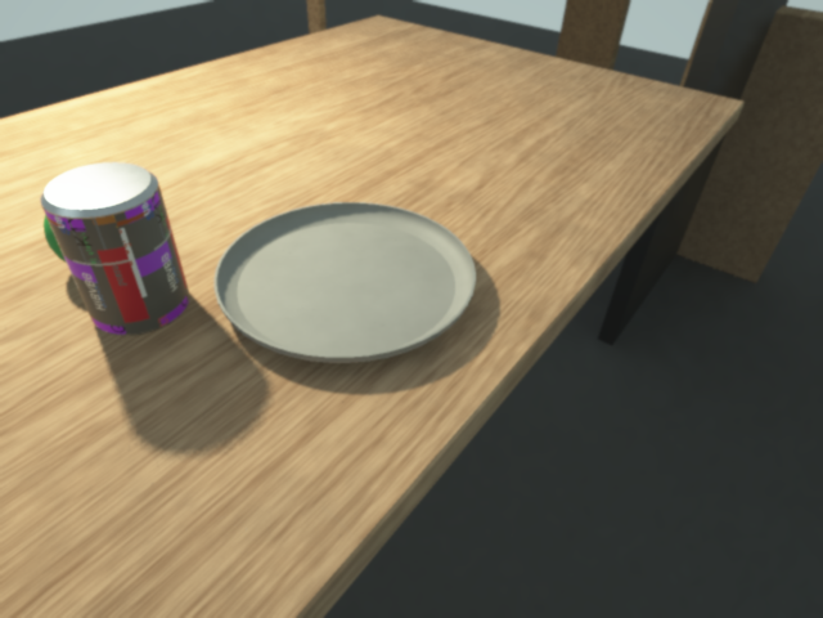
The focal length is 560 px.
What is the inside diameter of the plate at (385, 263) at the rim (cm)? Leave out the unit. 21.2
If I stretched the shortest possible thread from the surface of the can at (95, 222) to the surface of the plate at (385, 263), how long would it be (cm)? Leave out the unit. 2.2
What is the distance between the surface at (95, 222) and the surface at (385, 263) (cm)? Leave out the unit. 23.0
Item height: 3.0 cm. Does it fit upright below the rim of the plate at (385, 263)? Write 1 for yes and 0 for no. 0
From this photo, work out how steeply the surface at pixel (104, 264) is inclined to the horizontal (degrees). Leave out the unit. 90
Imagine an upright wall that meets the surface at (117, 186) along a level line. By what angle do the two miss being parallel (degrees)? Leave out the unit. 90
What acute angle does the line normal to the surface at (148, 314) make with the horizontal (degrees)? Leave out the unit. 0
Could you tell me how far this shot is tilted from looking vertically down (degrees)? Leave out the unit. 50
